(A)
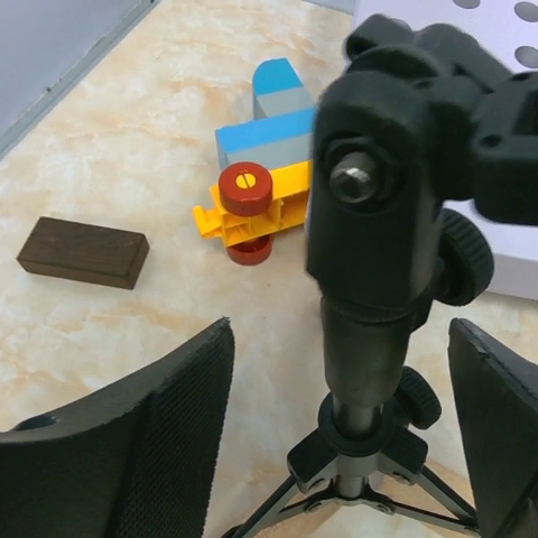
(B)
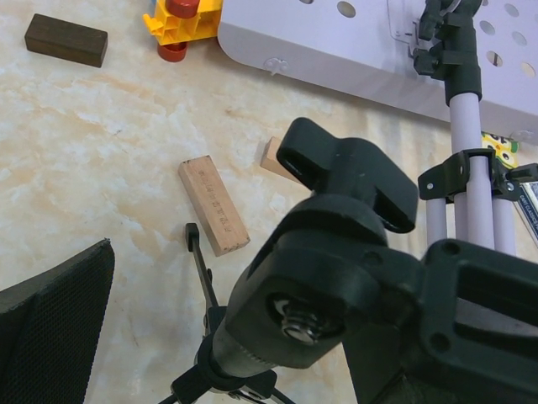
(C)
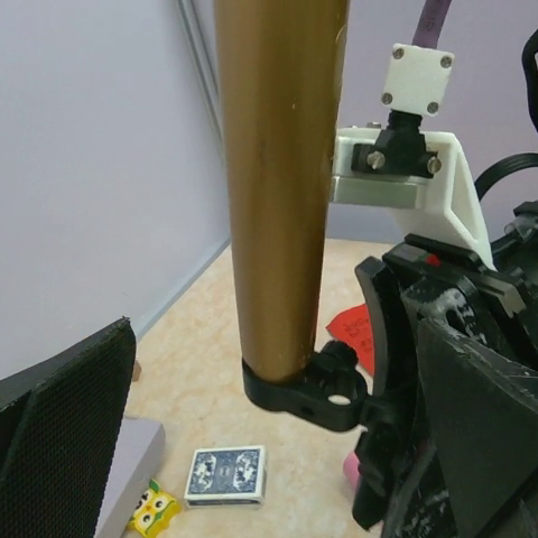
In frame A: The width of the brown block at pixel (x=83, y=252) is 3.1 centimetres.
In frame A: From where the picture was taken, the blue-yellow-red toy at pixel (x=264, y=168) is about 24.4 centimetres away.
